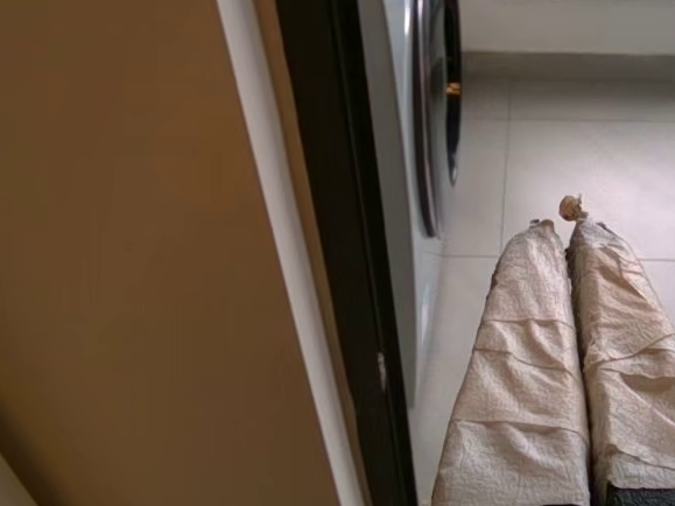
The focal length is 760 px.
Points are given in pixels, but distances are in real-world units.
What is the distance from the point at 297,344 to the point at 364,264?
95 mm

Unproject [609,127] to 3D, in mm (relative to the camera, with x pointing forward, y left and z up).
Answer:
(2020, -750, 351)

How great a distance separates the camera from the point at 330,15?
1.752ft

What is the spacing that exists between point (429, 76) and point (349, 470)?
0.594 meters

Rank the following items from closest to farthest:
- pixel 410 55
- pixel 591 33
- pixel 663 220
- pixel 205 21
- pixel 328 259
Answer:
1. pixel 205 21
2. pixel 328 259
3. pixel 410 55
4. pixel 663 220
5. pixel 591 33

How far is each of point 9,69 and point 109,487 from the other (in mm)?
452

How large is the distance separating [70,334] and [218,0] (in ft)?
1.075

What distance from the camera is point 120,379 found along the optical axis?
68.7 centimetres

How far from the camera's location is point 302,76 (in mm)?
562

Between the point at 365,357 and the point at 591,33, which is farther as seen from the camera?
the point at 591,33

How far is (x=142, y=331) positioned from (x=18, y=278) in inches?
3.79

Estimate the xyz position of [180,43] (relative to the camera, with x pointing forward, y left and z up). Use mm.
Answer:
(472, 87, 120)

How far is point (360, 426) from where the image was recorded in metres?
0.804

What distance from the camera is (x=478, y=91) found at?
227.8 centimetres

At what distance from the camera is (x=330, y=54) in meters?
0.548

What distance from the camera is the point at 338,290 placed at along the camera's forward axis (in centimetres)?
68.8

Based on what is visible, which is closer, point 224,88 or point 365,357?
point 224,88

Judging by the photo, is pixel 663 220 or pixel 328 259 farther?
pixel 663 220

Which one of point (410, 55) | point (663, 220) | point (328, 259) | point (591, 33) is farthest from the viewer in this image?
point (591, 33)

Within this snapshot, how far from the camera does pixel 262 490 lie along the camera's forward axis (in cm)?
75.2

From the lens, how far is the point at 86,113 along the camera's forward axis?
0.520 meters

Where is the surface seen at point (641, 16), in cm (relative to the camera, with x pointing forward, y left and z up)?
(215.6, -90.0, 70.8)

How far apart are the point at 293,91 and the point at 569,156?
4.980ft
